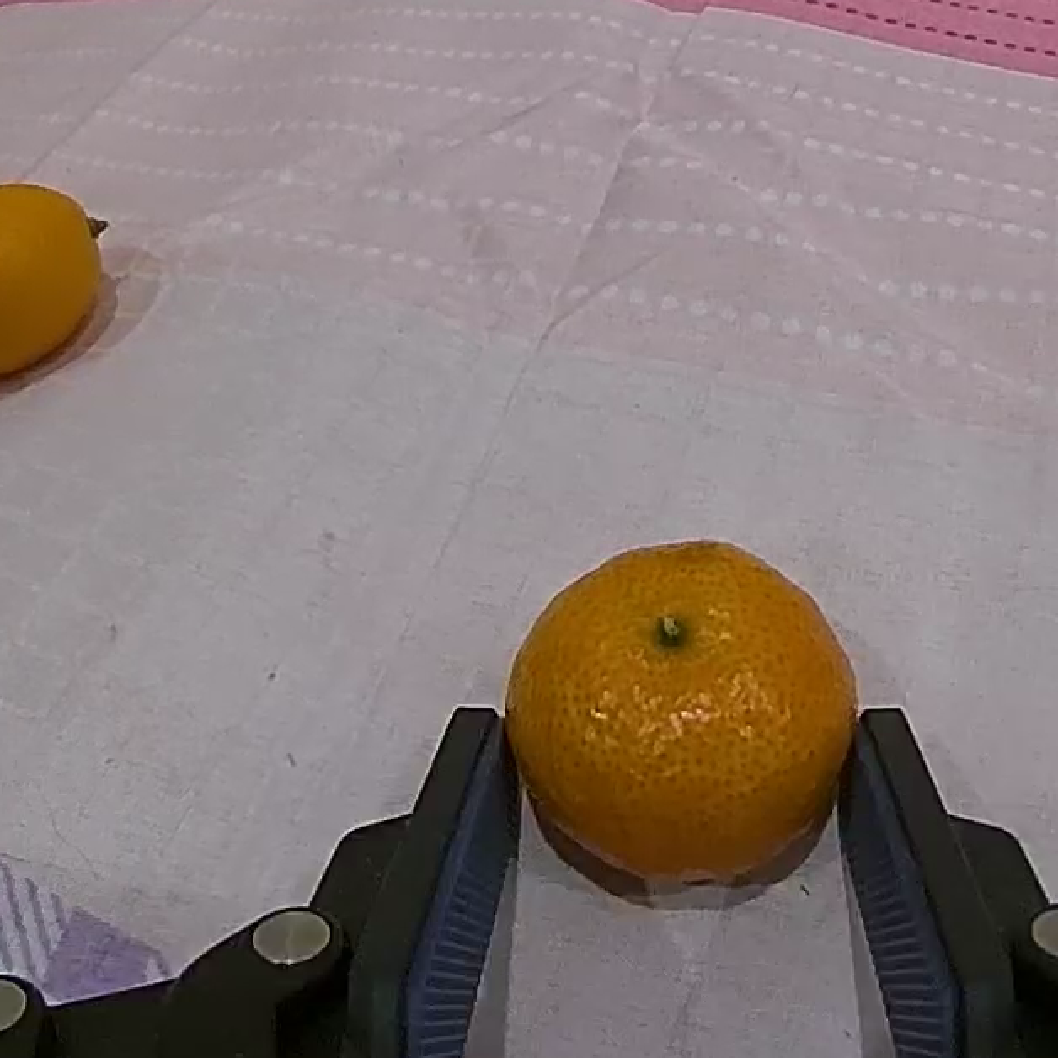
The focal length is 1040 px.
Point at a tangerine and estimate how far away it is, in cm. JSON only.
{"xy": [683, 718], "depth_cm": 10.0}
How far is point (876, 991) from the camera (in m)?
0.108
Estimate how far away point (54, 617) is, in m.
0.139
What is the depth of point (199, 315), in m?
0.182
